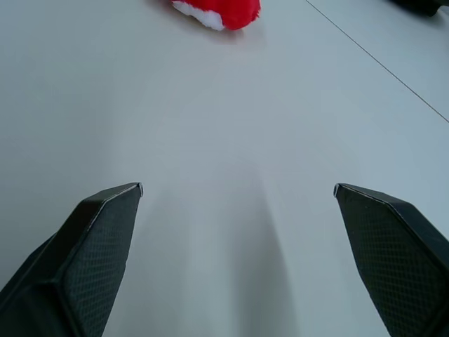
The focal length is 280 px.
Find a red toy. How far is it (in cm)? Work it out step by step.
Position in the image: (219, 14)
Endpoints: (187, 15), (258, 15)
Span in pixels = 258 - 187 = 71 px
Physical span ≈ 5.1 cm
Distance = focal length · physical span / span in pixels = 280 · 5.1 / 71 = 20.1 cm
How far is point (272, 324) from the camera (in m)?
0.111
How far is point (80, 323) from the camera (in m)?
0.059
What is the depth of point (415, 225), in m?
0.063
